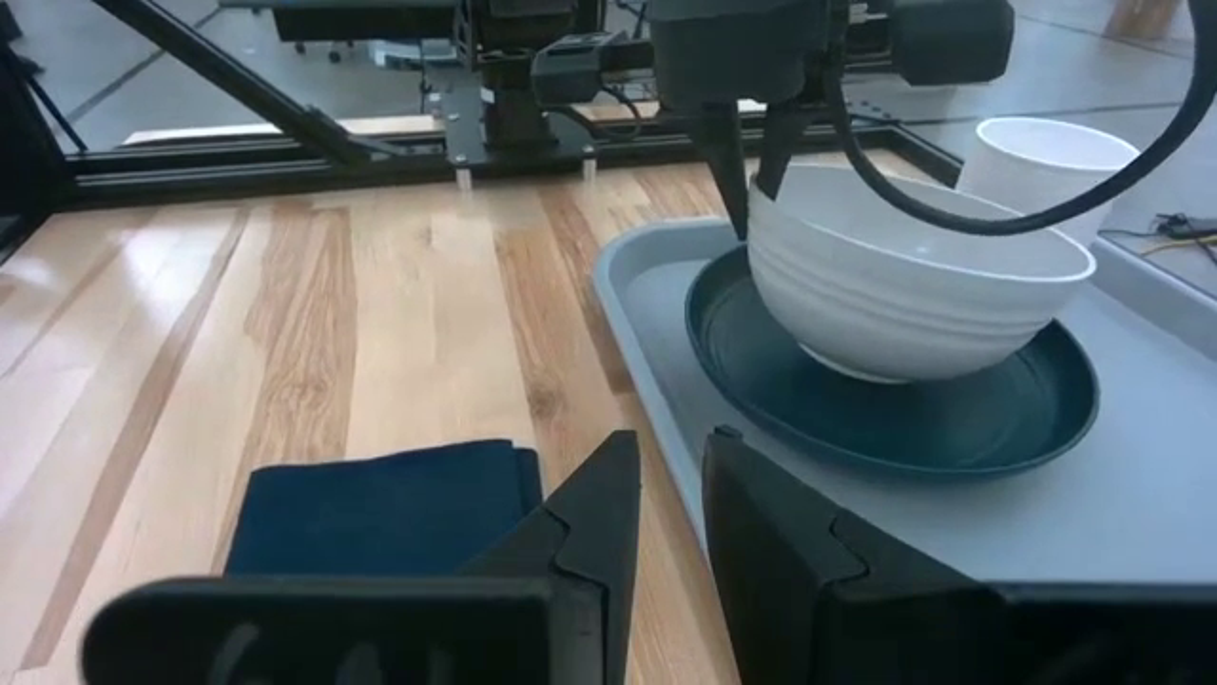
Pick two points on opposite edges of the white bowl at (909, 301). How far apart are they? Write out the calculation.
Real span ~ 12.7 cm
Opposite edges: (748, 240), (1039, 329)
Span in pixels = sqrt((1039 - 748)**2 + (329 - 240)**2) = 304 px
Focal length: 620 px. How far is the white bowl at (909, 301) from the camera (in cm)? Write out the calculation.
Distance = focal length * real span / span in pixels = 620 * 12.7 / 304 = 25.9 cm
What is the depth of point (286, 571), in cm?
22.9
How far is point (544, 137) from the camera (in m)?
0.54
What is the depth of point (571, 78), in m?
0.27
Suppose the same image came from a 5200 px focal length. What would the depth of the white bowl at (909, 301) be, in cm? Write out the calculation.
Distance = focal length * real span / span in pixels = 5200 * 12.7 / 304 = 217.2 cm
